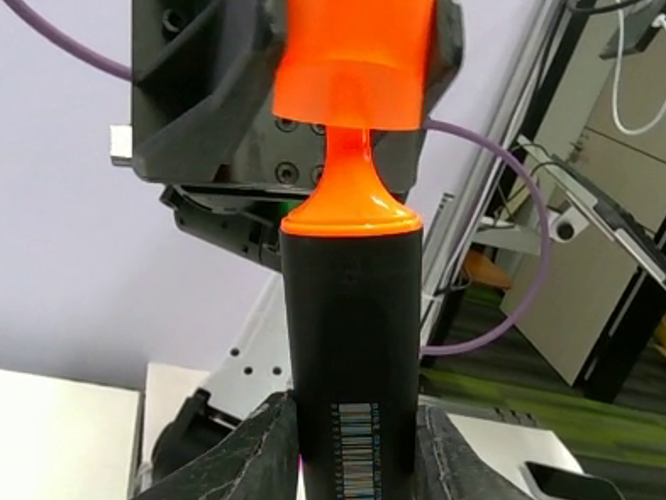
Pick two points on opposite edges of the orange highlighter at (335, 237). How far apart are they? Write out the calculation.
Real size ≈ 2.6 cm
Opposite edges: (282, 235), (421, 242)
Apparent size = √((421 - 282)² + (242 - 235)²) = 139 px
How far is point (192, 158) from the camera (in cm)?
16.4
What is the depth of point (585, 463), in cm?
292.0
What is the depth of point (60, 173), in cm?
66.6
